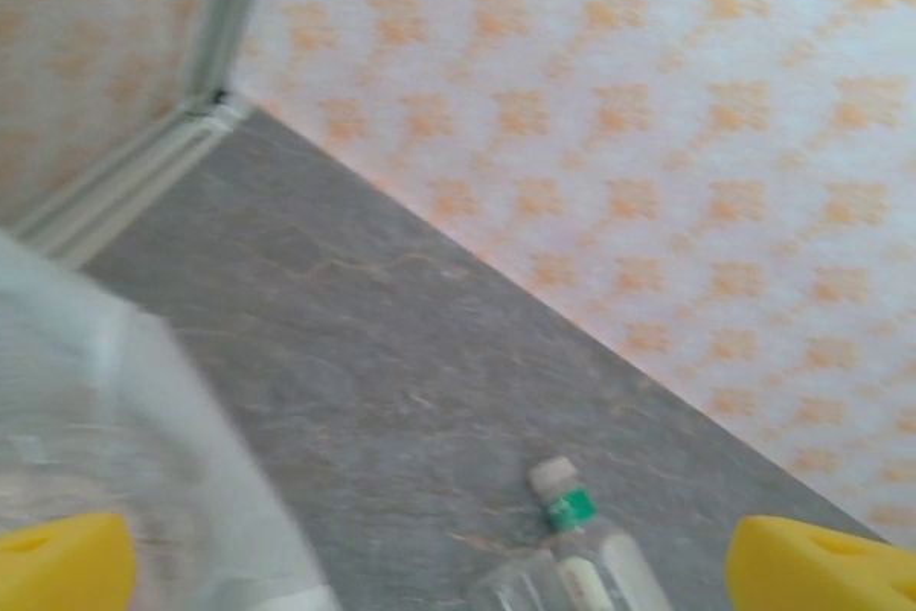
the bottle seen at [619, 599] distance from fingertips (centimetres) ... 45
